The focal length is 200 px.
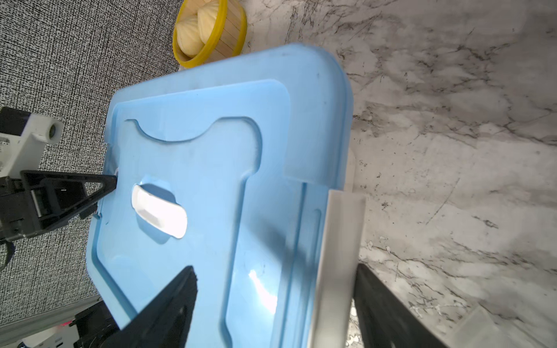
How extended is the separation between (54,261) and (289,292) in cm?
79.4

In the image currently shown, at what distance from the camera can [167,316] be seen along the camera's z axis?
71 millimetres

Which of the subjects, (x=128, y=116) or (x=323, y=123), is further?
(x=128, y=116)

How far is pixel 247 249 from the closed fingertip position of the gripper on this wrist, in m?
0.024

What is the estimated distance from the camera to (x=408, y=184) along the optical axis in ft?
0.716

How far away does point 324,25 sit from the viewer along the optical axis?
295mm

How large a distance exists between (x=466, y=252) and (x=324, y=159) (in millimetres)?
210

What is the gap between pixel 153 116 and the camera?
202mm

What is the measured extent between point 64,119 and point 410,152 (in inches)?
27.64

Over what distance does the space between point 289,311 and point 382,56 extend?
28.2cm

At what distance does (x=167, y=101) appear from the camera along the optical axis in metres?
0.186

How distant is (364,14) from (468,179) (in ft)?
0.746

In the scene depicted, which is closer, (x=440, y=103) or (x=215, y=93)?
(x=215, y=93)

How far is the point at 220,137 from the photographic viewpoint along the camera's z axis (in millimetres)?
136

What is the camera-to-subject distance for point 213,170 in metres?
0.138

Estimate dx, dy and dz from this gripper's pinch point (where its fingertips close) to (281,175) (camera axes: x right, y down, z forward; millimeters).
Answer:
(7, -46, 8)

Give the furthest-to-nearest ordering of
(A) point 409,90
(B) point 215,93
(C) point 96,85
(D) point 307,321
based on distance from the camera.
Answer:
(C) point 96,85, (A) point 409,90, (B) point 215,93, (D) point 307,321

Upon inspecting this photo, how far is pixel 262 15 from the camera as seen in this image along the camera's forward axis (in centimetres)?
37.3

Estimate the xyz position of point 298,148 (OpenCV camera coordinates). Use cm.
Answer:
(1.4, -0.8, 9.6)

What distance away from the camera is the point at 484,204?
0.184 metres

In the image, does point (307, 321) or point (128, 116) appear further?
point (128, 116)

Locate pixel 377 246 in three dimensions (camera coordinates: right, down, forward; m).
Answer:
(0.127, 0.088, 0.229)

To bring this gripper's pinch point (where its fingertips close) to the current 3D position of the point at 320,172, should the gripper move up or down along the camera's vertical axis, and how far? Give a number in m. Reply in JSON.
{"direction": "up", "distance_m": 0.048}

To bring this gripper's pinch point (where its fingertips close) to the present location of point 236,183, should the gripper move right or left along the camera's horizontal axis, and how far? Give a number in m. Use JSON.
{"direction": "left", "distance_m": 0.021}

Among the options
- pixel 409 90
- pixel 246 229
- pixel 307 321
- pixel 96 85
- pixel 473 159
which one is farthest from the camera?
pixel 96 85

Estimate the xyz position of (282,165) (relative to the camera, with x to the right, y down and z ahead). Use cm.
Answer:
(0.6, -0.1, 10.2)

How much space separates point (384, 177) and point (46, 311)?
0.953 m
